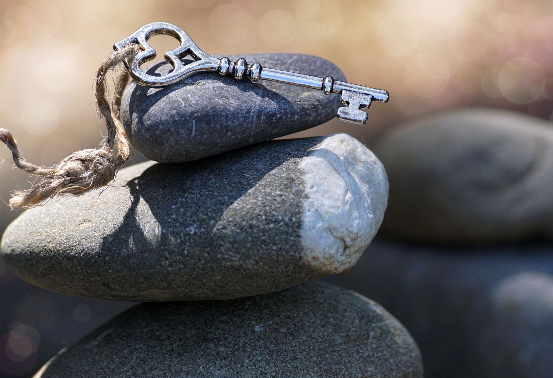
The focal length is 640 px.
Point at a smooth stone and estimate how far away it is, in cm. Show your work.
Pixel: (224, 108)
Opposite edges: (125, 126), (344, 78)
Span in pixels = sqrt((344 - 125)**2 + (126 - 78)**2) = 224 px
Actual span ~ 5.6 cm
Depth = focal length * actual span / span in pixels = 640 * 5.6 / 224 = 16.0 cm
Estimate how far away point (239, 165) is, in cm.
16.3
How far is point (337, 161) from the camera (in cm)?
16.2
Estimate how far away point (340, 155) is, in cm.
16.5
